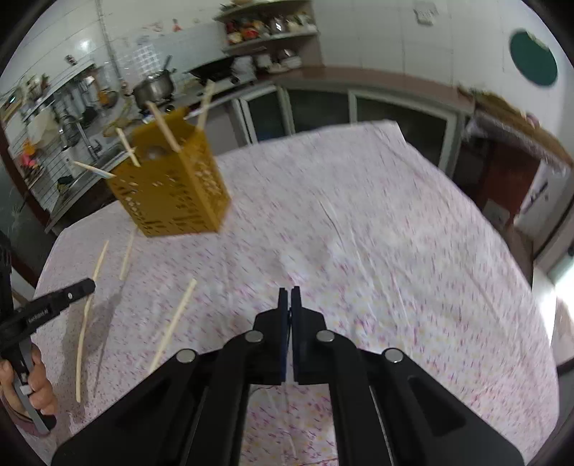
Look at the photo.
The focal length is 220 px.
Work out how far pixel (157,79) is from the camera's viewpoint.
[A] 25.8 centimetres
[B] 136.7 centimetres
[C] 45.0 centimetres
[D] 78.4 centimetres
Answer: [D] 78.4 centimetres
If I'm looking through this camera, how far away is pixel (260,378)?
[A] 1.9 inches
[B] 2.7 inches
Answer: [B] 2.7 inches
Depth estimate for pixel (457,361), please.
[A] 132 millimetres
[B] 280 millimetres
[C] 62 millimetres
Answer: [A] 132 millimetres
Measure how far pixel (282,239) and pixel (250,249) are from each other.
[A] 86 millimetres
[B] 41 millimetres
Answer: [B] 41 millimetres
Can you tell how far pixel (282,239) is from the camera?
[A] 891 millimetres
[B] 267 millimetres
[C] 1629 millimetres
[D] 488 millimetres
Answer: [B] 267 millimetres
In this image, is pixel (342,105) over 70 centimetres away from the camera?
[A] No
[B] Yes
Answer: [B] Yes
